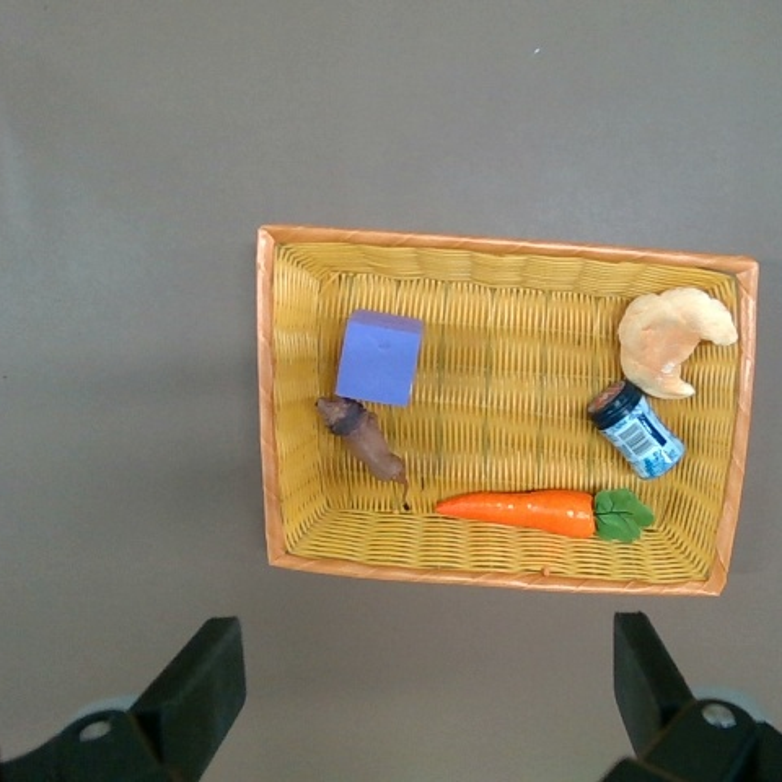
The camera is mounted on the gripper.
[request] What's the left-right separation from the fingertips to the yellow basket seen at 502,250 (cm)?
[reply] 3.7 cm to the right
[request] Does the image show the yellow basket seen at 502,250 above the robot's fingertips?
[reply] yes
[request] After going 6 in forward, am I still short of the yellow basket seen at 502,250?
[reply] yes
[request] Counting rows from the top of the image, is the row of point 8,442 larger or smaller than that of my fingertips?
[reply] smaller
